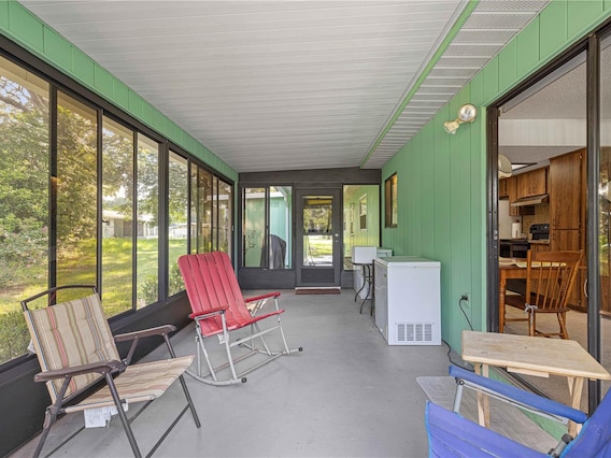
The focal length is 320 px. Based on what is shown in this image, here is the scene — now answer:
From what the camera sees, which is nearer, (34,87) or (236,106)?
(34,87)

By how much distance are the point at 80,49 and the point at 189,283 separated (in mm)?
1995

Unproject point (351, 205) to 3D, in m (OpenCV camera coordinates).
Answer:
(1.10, -0.56, 7.76)

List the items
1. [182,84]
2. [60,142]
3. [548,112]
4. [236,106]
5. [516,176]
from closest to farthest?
[60,142] < [182,84] < [236,106] < [548,112] < [516,176]

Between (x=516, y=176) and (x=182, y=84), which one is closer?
(x=182, y=84)

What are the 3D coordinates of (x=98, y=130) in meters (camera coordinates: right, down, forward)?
(-1.69, -0.80, 2.66)

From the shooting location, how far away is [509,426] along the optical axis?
199 cm

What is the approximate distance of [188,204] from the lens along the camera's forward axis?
4.43m

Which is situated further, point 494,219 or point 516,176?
point 516,176

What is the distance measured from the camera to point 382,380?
264cm

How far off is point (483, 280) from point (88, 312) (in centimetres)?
295

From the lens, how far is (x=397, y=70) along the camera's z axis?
110 inches

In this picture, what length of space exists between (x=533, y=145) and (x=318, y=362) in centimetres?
439

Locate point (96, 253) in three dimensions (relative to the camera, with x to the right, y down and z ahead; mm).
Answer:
(-1705, 198, 2652)

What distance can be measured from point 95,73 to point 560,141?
5.75 meters

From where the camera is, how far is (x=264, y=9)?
201 cm

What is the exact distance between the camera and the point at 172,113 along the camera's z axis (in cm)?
362

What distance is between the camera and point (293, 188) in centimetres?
707

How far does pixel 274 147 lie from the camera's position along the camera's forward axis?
206 inches

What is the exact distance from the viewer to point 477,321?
2.81 metres

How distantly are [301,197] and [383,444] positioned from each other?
561 cm

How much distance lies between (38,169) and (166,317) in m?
2.10

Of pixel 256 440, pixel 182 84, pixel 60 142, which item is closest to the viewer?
pixel 256 440
